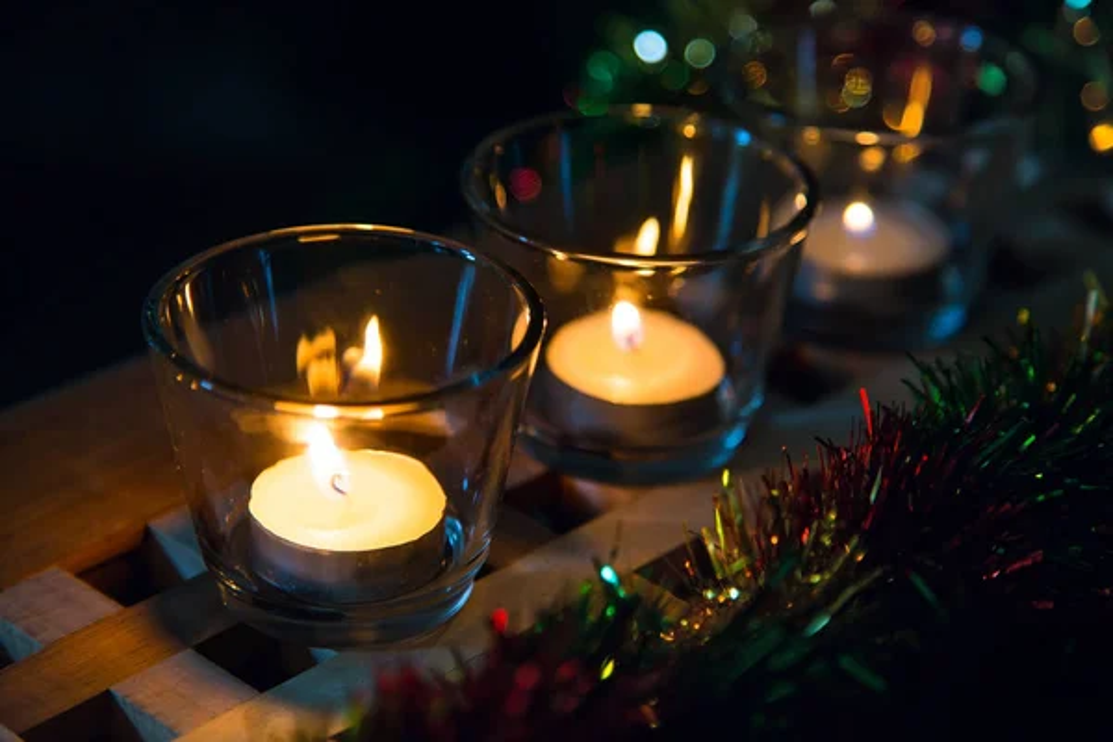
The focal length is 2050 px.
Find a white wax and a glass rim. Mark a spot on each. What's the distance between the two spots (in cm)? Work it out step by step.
White wax: pixel (353, 514), depth: about 39.2 cm
Glass rim: pixel (342, 409), depth: about 35.5 cm
Gap in the image plane: about 2.1 cm
Depth gap = 39.2 - 35.5 = 3.7 cm
Total distance = sqrt(gap in the image plane^2 + depth gap^2) = sqrt(2.1^2 + 3.7^2) = 4.3 cm
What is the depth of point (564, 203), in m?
0.48
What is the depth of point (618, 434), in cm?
43.8
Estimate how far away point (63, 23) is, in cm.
47.4
